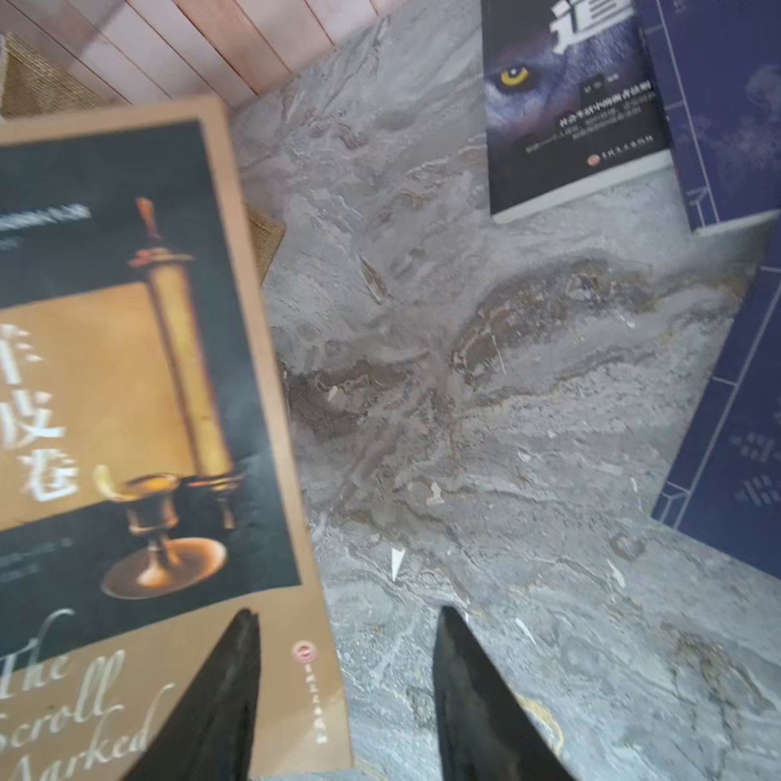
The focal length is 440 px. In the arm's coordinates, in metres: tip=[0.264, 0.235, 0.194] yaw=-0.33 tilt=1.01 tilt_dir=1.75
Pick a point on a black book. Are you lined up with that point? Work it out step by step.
Black book: at (575, 102)
Where the gripper would land if lowered vertically: (566, 595)
Error right in the picture ≈ 0.053 m
Error up in the picture ≈ 0.273 m
Picture right, in the arm's axes = (cos(yaw), sin(yaw)) = (cos(-0.33), sin(-0.33)) = (0.946, -0.324)
Picture up, in the arm's axes = (-sin(yaw), cos(yaw)) = (0.324, 0.946)
Move = error right × picture right + error up × picture up = 0.053 × (0.946, -0.324) + 0.273 × (0.324, 0.946) = (0.139, 0.241) m
Target = tip + move = (0.264, 0.235) + (0.139, 0.241) = (0.403, 0.476) m
Length of the move = √(0.139² + 0.241²) = 0.278 m
Lined up (within 0.02 m)? 0.278 ≥ 0.02, so no
